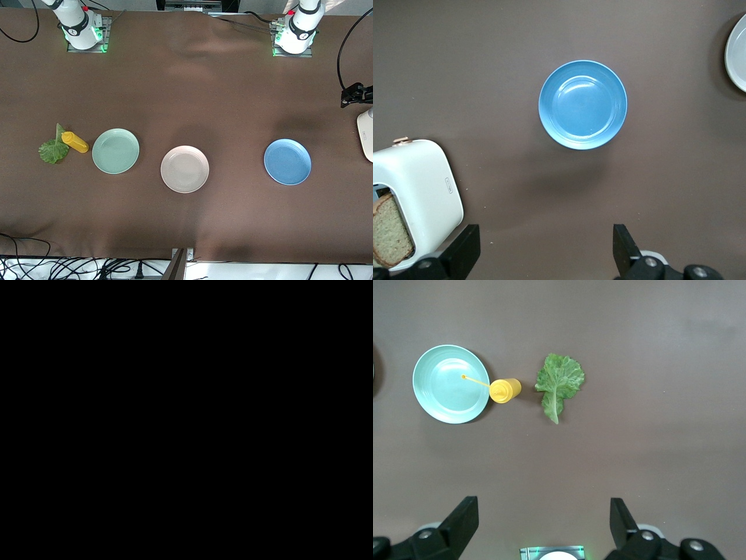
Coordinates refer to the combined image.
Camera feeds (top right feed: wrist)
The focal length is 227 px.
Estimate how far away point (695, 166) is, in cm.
55.9
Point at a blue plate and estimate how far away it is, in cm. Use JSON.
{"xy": [583, 104], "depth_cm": 52.4}
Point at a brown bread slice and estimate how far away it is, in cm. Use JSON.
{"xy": [390, 230], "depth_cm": 37.6}
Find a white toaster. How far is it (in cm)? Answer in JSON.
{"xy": [422, 193], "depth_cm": 42.8}
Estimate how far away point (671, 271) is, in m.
0.104
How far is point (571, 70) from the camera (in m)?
0.502
